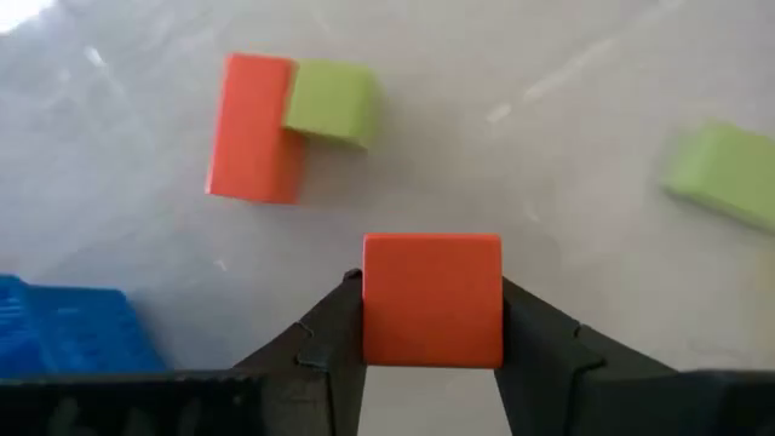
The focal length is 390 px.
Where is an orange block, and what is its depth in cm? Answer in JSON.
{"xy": [431, 273], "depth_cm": 8.6}
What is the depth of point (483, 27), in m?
0.182
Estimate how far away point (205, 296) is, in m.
0.198
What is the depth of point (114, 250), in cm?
20.3
